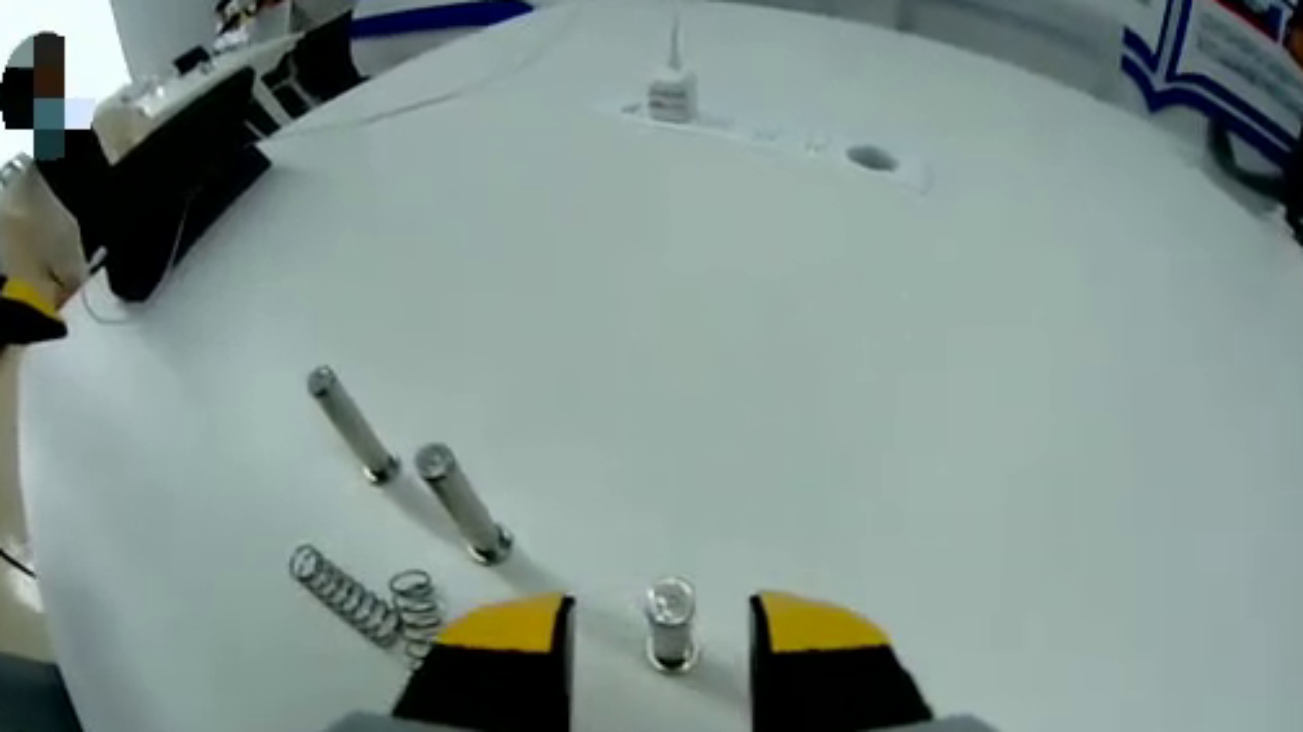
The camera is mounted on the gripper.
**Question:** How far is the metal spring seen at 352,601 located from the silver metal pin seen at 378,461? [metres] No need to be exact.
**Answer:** 0.06 m

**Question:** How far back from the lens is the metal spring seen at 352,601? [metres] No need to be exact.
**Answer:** 0.15 m

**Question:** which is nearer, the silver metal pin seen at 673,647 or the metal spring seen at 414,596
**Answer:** the silver metal pin

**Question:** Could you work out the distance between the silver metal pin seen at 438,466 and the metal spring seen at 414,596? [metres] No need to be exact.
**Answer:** 0.07 m

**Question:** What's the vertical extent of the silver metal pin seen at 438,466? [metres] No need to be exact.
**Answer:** 0.06 m

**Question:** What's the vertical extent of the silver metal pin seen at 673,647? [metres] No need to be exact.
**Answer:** 0.06 m

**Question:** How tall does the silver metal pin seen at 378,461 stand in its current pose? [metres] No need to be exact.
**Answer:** 0.06 m

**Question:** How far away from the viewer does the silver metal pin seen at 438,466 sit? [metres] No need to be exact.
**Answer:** 0.14 m

